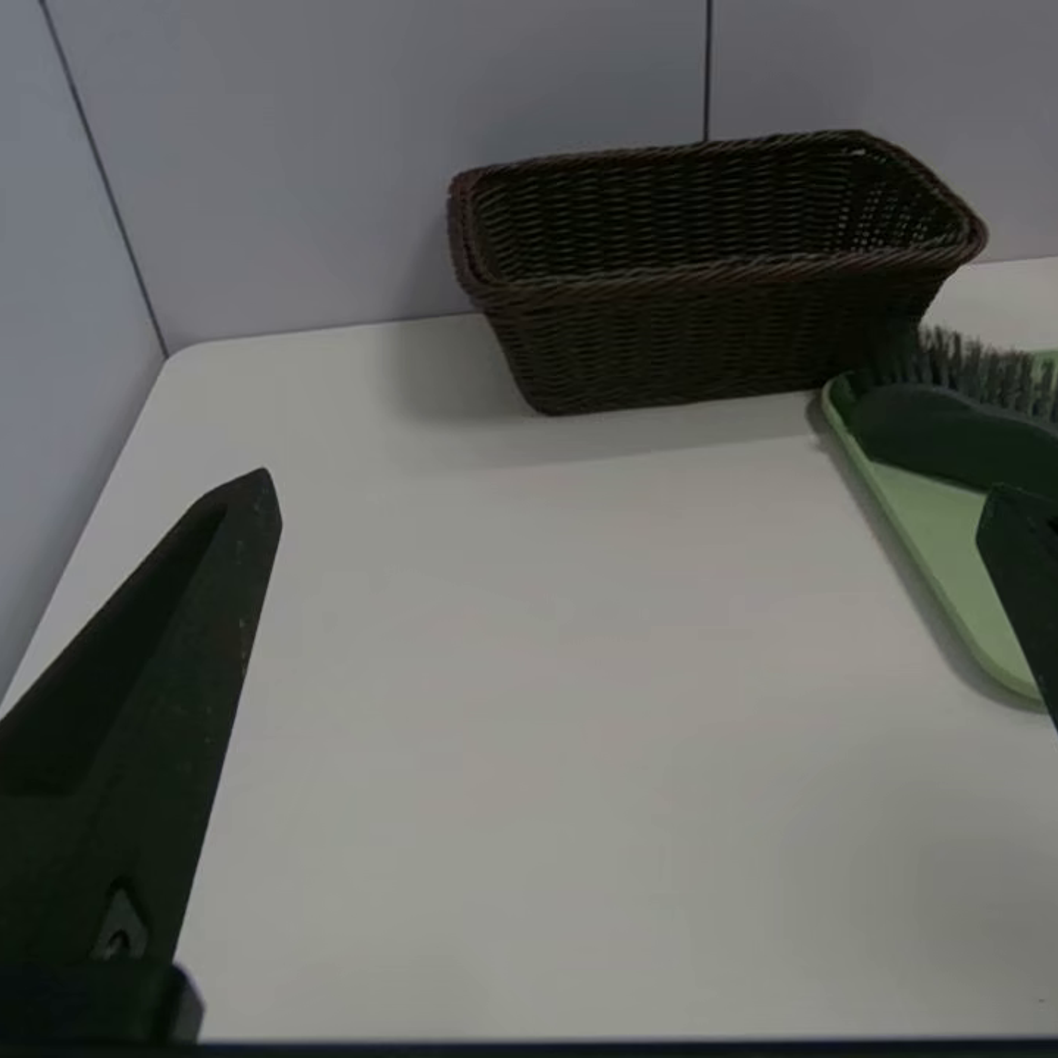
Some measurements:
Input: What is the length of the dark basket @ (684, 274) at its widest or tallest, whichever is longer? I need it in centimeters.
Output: 27.4 cm.
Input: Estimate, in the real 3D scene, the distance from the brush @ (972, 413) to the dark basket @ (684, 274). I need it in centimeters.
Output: 16.2 cm.
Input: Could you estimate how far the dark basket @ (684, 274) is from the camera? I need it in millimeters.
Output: 494 mm.
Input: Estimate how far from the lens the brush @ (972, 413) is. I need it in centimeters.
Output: 47.2 cm.
